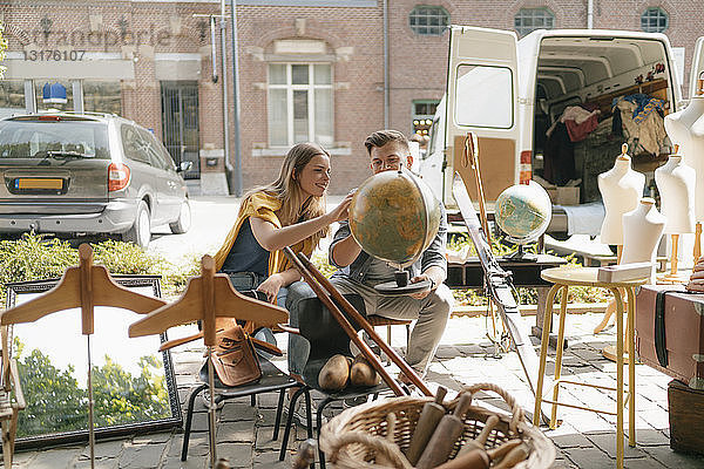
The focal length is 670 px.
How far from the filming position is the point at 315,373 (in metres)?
2.46

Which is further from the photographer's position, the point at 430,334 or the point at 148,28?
the point at 148,28

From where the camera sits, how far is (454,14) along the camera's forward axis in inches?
422

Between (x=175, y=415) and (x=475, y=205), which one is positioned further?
(x=475, y=205)

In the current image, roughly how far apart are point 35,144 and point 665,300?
16.8 feet

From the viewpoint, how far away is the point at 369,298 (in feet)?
10.3

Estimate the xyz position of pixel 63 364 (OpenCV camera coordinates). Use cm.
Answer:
(-122, 55, 283)

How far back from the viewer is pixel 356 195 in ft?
6.59

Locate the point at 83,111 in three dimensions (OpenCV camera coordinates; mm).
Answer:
(-2575, -1178, 6430)

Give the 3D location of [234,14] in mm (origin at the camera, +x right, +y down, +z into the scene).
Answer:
(-1450, -2706, 8234)

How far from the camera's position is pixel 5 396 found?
2.23 m

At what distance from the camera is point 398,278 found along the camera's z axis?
2182 mm

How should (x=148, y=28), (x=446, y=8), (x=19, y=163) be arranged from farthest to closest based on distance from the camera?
(x=446, y=8), (x=148, y=28), (x=19, y=163)

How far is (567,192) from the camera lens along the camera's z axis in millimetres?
7812

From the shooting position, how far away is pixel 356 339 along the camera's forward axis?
229 cm

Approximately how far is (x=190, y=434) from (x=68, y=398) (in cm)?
52

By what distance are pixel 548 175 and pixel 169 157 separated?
4.47 metres

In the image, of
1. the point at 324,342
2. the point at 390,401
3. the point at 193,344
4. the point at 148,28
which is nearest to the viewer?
the point at 390,401

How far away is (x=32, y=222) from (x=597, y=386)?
4.84 metres

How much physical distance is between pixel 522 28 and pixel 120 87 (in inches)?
244

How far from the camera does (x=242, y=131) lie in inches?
347

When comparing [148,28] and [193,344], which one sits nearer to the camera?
[193,344]

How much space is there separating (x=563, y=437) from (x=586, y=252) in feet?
16.9
